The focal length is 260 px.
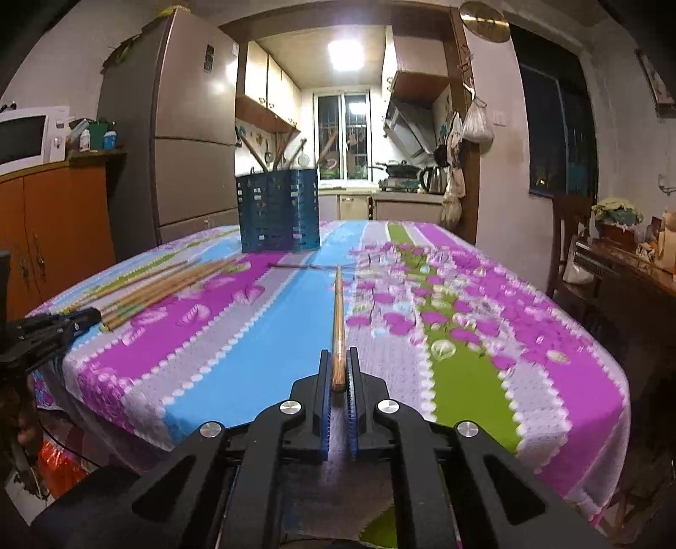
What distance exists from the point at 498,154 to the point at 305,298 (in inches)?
57.08

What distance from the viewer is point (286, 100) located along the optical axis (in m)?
2.357

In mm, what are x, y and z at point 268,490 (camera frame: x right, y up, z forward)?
(-16, -47, 46)

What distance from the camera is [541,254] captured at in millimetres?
1250

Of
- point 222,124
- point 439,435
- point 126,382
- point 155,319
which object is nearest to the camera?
point 439,435

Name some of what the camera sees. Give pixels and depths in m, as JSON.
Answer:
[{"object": "chopstick", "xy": [338, 312], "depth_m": 0.192}]

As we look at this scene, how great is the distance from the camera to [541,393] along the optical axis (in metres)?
0.105

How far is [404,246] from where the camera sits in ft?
1.318

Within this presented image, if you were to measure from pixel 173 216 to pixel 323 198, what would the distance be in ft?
7.629

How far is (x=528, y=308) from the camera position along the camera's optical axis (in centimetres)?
19.9

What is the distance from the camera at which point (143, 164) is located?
27.90 inches

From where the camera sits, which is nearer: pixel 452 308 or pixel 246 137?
pixel 452 308

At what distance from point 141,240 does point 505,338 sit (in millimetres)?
1157

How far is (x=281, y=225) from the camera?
1.344ft

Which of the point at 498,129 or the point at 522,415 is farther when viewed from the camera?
the point at 498,129

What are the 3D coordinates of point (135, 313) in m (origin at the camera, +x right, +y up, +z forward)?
(-0.216, -0.027, 0.218)

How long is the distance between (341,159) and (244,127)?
57.35 inches

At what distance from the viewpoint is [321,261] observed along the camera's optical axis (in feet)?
1.199
